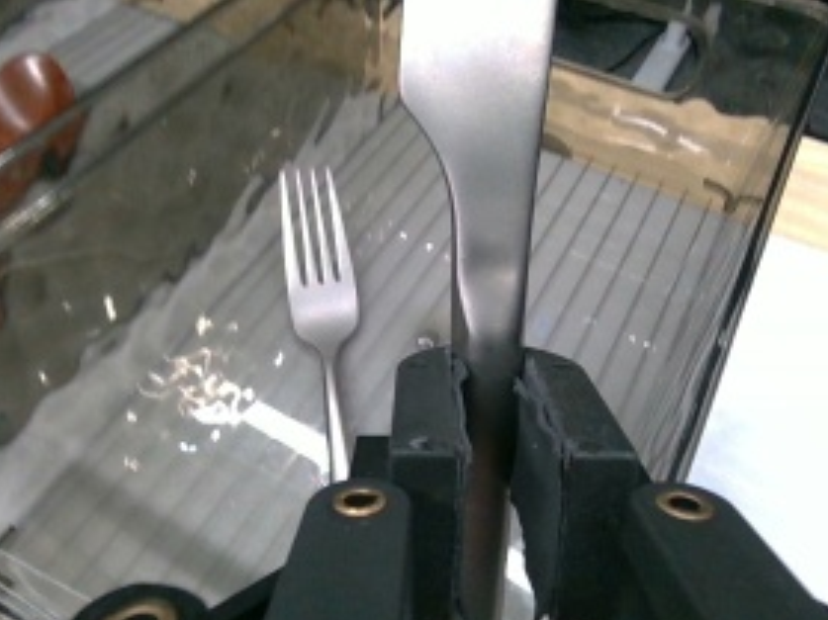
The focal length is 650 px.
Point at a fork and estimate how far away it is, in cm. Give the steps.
Location: (319, 277)
Endpoints: (295, 326), (356, 315)
Apparent span = sqrt((356 - 295)**2 + (326 - 315)**2) = 62 px
Physical span ~ 2.1 cm
Depth = focal length * physical span / apparent span = 650 * 2.1 / 62 = 22.0 cm
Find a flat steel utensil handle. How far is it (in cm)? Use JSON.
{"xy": [479, 161], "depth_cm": 9.2}
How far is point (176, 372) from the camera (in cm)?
21.2
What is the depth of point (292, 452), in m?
0.196
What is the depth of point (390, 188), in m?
0.259
